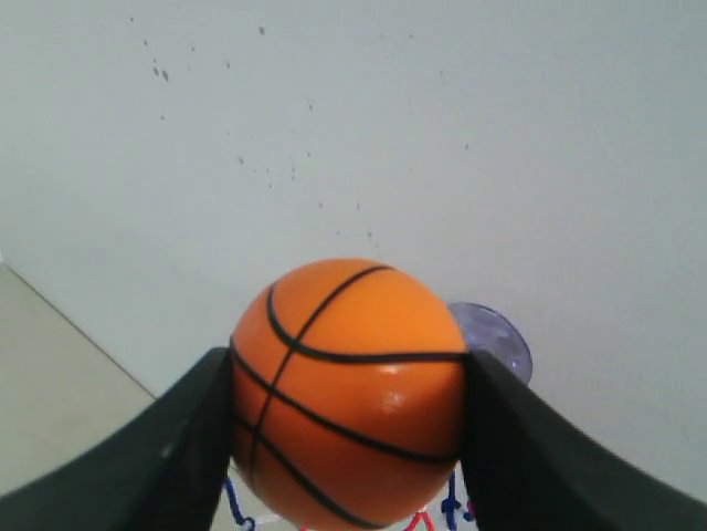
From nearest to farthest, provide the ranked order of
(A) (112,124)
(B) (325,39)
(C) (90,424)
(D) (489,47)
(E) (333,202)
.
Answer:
1. (D) (489,47)
2. (B) (325,39)
3. (E) (333,202)
4. (A) (112,124)
5. (C) (90,424)

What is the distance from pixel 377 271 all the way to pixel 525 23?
0.095 m

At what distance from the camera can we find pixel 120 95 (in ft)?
1.011

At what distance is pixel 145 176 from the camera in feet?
1.063

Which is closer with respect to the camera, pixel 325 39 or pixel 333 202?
pixel 325 39

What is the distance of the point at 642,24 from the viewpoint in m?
0.141

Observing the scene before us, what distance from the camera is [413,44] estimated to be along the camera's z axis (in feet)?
0.599

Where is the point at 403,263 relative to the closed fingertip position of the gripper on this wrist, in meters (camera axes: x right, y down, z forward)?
(0.021, -0.023, 0.100)

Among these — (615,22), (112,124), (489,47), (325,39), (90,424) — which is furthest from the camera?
(90,424)

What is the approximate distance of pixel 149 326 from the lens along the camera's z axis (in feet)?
1.302

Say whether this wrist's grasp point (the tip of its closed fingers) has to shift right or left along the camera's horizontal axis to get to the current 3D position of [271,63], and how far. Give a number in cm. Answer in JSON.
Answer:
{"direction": "left", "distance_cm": 3.3}

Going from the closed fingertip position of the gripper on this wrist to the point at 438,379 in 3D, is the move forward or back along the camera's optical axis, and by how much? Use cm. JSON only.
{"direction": "back", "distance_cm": 2.0}

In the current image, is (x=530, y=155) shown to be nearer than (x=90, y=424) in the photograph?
Yes

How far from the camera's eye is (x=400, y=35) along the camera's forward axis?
0.185 metres

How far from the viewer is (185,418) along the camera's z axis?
0.085 m

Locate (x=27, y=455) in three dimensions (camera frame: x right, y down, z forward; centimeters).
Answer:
(-24.9, 16.3, 42.1)

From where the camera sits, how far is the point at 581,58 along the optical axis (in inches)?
5.99

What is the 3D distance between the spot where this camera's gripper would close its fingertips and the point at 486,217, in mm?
92

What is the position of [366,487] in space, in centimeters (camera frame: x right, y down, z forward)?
(0.2, 4.2, 9.5)

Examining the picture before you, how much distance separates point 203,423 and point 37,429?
42.8 cm

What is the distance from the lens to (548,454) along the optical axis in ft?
0.254

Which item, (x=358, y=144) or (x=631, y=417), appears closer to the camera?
(x=631, y=417)

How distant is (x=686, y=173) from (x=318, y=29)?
0.133m

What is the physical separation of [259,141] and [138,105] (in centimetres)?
9.5

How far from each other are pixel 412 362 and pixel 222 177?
20.2cm

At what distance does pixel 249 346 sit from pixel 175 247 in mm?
246

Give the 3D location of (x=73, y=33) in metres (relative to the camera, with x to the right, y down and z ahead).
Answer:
(-0.160, -0.120, 0.317)
